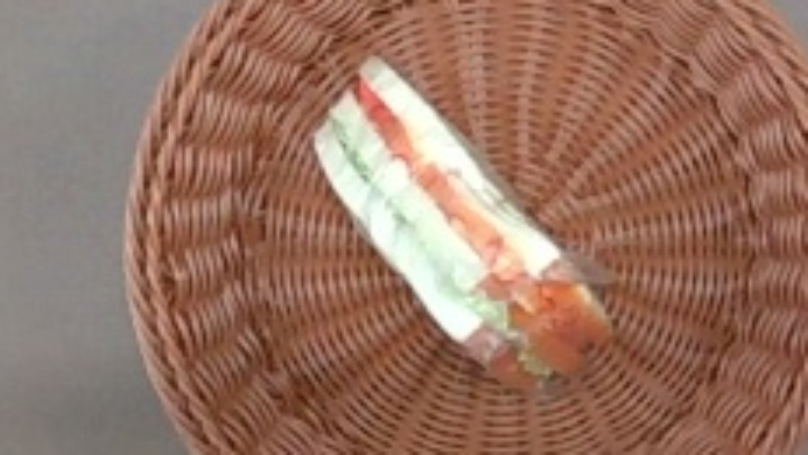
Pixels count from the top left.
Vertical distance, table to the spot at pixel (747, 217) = 1.6 cm
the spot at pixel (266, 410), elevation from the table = 2.7 cm
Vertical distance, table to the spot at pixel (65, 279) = 0.0 cm
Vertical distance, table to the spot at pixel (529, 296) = 12.4 cm
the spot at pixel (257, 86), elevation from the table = 3.1 cm
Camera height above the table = 59.2 cm
